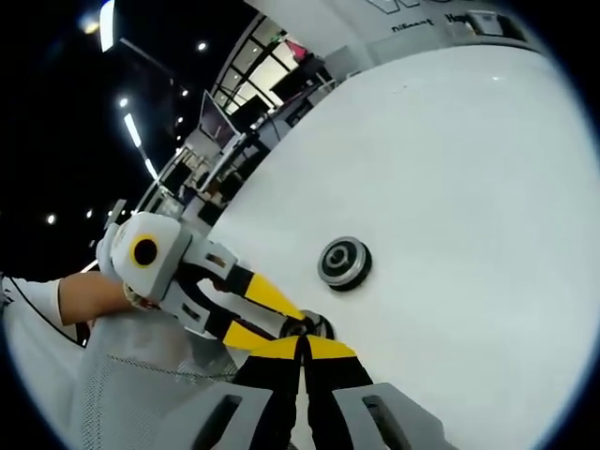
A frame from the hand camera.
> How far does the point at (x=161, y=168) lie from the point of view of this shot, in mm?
Seen from the camera, the point at (x=161, y=168) lies at a depth of 4096 mm.
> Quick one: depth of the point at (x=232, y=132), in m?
The depth of the point at (x=232, y=132) is 0.623 m.
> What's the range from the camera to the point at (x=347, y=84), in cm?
Along the camera's viewing axis, the point at (x=347, y=84) is 68.3 cm out.
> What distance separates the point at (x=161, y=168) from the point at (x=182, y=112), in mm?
A string stretched from the point at (x=161, y=168) to the point at (x=182, y=112) would measure 1696 mm.
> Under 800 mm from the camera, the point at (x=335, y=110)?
Yes.
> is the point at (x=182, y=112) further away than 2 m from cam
Yes.
